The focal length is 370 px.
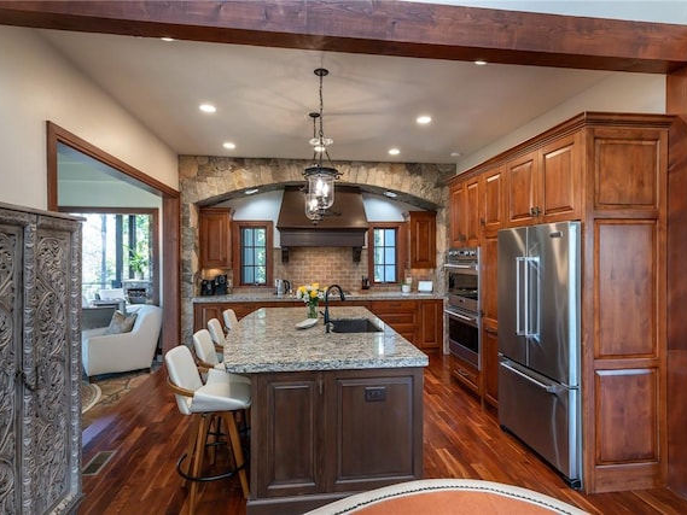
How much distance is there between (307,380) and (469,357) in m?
2.40

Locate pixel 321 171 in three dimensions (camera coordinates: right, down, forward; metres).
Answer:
(-0.19, -0.75, 3.23)

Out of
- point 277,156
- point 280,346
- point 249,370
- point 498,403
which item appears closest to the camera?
point 249,370

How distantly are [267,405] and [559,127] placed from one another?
263cm

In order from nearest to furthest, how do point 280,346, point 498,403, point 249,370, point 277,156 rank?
1. point 249,370
2. point 280,346
3. point 498,403
4. point 277,156

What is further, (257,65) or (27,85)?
(257,65)

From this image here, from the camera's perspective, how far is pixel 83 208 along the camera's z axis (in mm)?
6058

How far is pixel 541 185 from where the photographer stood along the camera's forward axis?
2.77m

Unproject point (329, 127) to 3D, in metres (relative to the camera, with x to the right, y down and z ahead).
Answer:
(-0.16, -1.44, 4.09)

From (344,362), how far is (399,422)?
517mm

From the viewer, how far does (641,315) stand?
2408mm

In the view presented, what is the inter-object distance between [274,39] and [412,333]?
4771mm

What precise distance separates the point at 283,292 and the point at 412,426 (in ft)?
13.9

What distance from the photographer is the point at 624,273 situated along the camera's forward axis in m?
2.40

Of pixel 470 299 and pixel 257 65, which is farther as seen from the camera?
pixel 470 299

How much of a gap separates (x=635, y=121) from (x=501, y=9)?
1141 millimetres

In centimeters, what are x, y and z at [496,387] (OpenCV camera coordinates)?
(143, 121, 344)

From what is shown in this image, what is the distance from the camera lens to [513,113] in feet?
12.3

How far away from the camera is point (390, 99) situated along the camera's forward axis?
3346mm

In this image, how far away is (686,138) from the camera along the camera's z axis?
2.29 meters

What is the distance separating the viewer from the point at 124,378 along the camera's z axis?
459cm

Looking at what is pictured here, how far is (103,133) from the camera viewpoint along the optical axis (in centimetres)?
312
